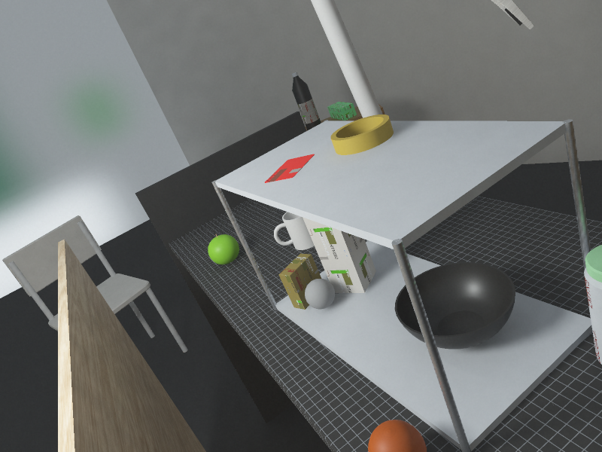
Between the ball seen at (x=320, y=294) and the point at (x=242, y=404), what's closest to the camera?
The ball seen at (x=320, y=294)
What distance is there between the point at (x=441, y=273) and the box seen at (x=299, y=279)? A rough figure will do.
27 centimetres
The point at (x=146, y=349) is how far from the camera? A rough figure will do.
275 centimetres
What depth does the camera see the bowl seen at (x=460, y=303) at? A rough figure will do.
75 centimetres
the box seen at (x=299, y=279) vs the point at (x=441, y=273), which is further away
The box seen at (x=299, y=279)
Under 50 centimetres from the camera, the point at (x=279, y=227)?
No
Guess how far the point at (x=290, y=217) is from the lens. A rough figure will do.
118 centimetres
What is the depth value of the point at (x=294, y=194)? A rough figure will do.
64 centimetres
